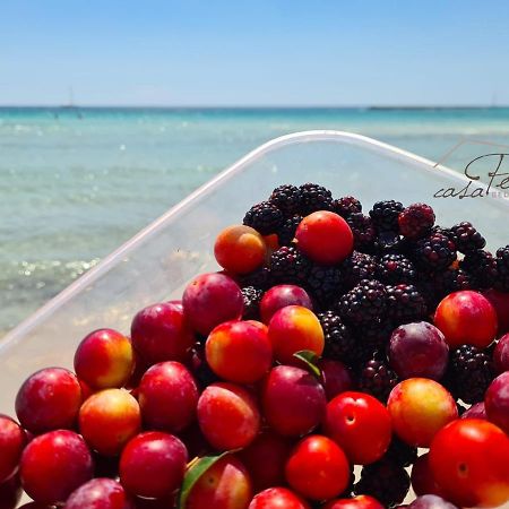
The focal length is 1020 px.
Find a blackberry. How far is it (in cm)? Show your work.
Position in the image: (469, 373)
Endpoints: (469, 345), (469, 403)
Size in the image = 403 - 345 = 58 px
True size: about 2.4 cm
Depth = focal length * true size / size in the image = 1020 * 2.4 / 58 = 42.2 cm
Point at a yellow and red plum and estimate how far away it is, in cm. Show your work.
Position in the image: (359, 426)
Endpoints: (336, 396), (380, 457)
Size in the image = sqrt((380 - 336)^2 + (457 - 396)^2) = 75 px
True size: about 2.9 cm
Depth = focal length * true size / size in the image = 1020 * 2.9 / 75 = 39.4 cm
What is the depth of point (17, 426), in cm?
40.4
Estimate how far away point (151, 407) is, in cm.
40.2
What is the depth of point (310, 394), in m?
0.40
